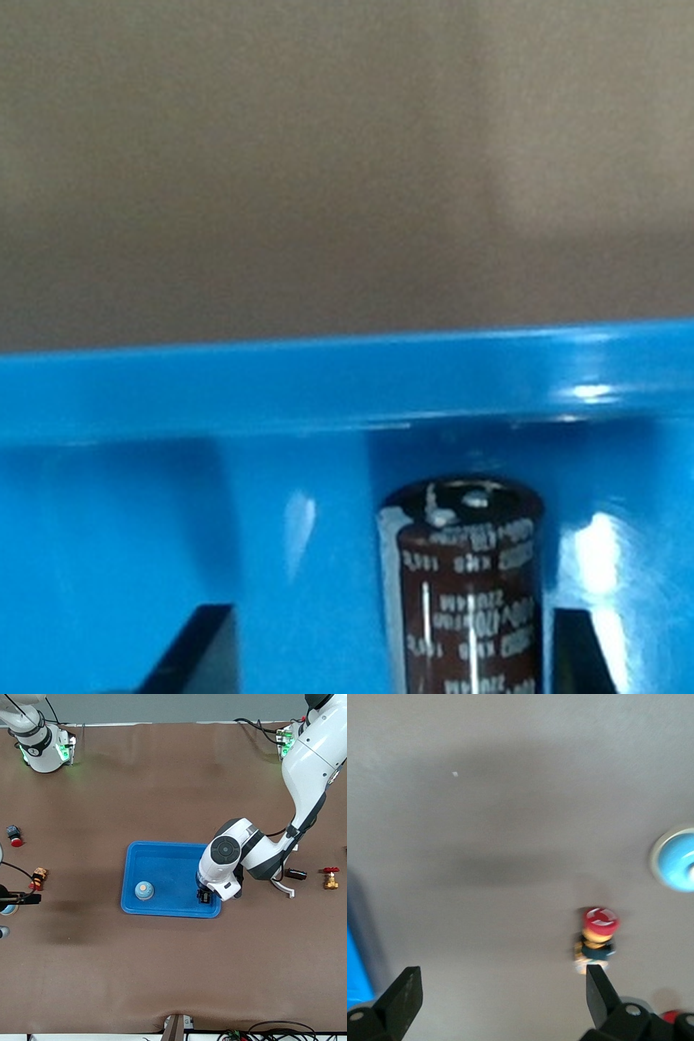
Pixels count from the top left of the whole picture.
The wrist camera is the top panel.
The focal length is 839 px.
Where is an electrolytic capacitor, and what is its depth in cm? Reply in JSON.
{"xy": [470, 619], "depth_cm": 14.1}
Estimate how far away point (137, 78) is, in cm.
15.2
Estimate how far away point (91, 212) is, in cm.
15.8
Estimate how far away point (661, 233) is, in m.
0.156
